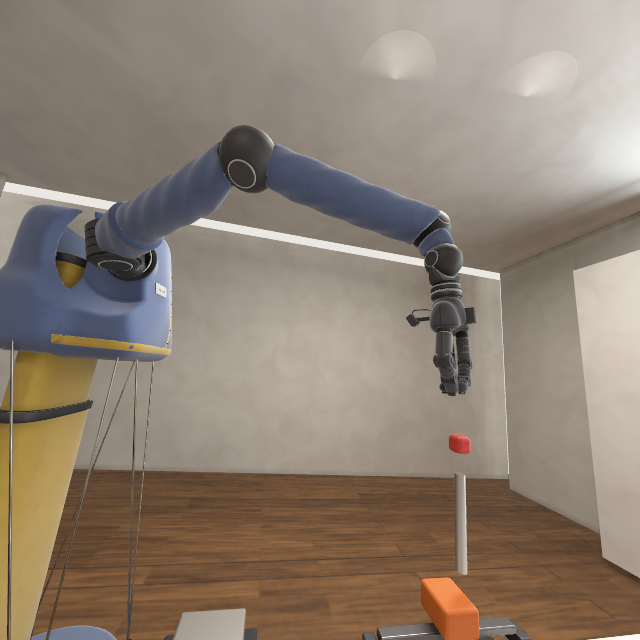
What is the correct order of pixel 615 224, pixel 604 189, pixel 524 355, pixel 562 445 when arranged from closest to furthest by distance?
pixel 604 189 → pixel 615 224 → pixel 562 445 → pixel 524 355

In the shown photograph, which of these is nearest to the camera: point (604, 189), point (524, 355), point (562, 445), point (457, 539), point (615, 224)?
point (457, 539)

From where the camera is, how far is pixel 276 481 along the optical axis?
9.510 feet

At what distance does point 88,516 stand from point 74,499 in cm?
36.4

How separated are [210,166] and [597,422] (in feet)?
10.269

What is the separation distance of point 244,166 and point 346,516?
2.745 metres

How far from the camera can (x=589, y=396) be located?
218.5cm

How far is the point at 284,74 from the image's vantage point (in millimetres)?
1583

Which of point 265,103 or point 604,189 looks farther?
point 604,189

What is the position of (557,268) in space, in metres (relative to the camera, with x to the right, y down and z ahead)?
(2.797, -0.606, 3.094)

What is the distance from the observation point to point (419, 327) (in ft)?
12.558

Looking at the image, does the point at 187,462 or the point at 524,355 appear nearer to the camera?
the point at 187,462

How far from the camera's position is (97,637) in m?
0.956

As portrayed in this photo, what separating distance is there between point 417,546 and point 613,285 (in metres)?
2.580

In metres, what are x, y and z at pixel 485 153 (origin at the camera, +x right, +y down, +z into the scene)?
(1.253, -1.261, 1.989)

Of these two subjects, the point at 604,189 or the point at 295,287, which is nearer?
the point at 604,189

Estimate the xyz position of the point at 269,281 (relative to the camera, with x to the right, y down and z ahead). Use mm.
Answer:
(-674, -514, 3507)

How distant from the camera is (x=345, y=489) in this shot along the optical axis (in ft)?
9.381

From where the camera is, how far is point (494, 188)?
7.638ft

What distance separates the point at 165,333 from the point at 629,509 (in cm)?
320.8

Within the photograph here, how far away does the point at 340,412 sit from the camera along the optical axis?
11.116 ft

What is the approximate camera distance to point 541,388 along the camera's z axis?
3099 millimetres

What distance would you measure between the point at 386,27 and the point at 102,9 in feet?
4.822
